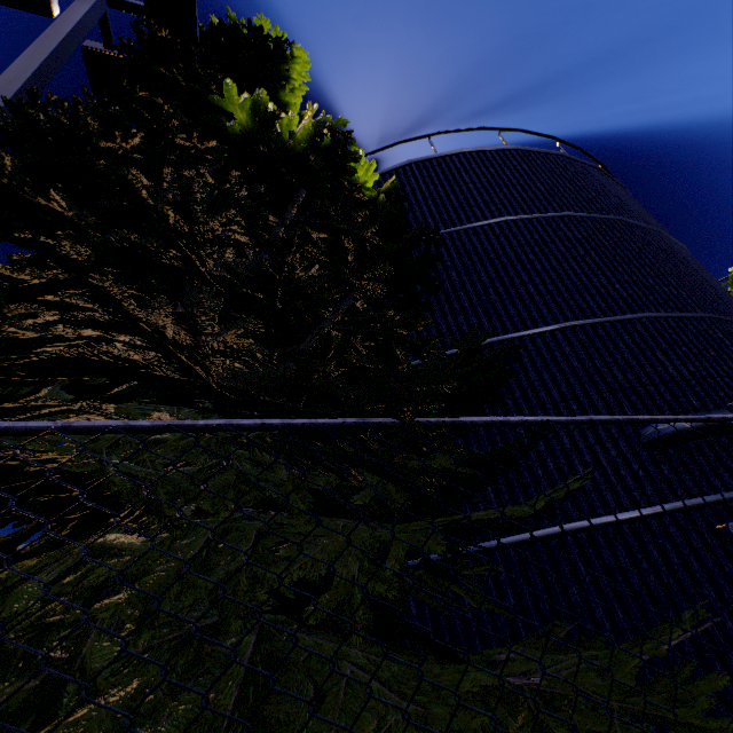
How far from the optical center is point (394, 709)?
1700 mm

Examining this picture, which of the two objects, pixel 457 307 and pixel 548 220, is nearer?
pixel 457 307

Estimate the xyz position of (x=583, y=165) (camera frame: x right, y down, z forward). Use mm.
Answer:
(6246, -5784, 10547)

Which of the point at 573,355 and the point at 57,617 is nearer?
the point at 57,617

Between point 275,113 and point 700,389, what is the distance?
277 inches

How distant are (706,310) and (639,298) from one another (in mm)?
1482

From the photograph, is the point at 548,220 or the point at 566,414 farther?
the point at 548,220

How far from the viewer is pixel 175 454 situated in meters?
2.29

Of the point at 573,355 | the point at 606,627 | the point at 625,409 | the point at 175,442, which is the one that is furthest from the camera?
the point at 573,355

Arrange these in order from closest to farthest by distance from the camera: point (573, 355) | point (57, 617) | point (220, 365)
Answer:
1. point (220, 365)
2. point (57, 617)
3. point (573, 355)

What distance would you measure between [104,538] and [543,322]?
6687 mm

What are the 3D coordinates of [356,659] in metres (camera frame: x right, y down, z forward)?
(-0.06, 1.73, 2.16)

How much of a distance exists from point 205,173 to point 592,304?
680cm

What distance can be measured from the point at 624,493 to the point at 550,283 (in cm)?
391

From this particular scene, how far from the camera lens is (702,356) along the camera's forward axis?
6238 mm

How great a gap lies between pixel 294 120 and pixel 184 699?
11.8 ft

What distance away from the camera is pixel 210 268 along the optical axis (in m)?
1.60

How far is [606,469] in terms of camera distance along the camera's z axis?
5.11 metres

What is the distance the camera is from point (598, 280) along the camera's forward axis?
712 centimetres

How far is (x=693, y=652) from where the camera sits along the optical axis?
399 centimetres

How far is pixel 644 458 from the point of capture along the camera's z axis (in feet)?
16.8

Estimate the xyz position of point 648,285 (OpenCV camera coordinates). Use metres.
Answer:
(5.57, -1.59, 7.23)

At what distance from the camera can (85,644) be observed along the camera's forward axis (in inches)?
80.0
